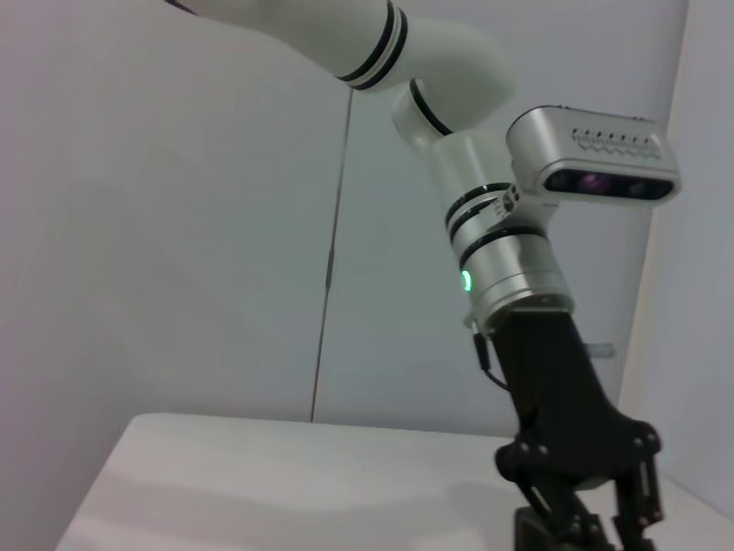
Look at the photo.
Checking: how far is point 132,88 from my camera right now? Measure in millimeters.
710 mm.

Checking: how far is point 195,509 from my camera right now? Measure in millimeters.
534 mm.

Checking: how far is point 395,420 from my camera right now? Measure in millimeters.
802 mm.

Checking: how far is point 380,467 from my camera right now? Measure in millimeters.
658 mm.

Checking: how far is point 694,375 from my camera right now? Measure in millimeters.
739 mm.

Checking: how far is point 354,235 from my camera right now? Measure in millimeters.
767 mm.

